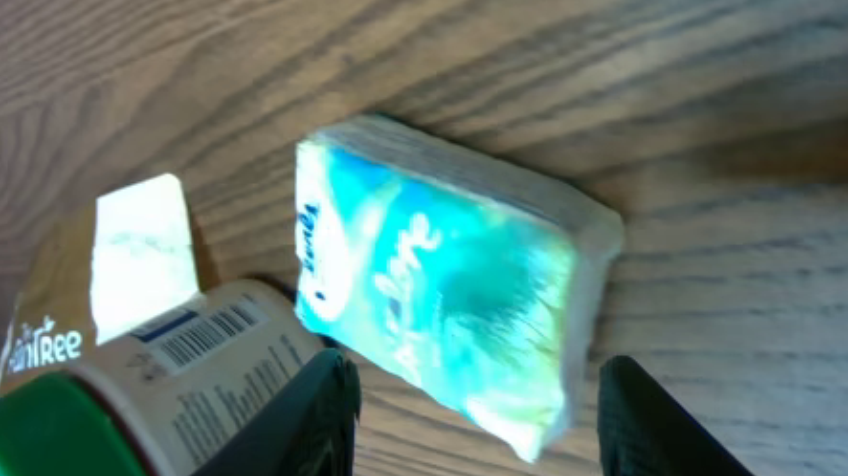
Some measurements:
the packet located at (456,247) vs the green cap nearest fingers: The packet
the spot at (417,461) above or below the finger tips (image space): Below
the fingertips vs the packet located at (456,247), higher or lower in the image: Lower
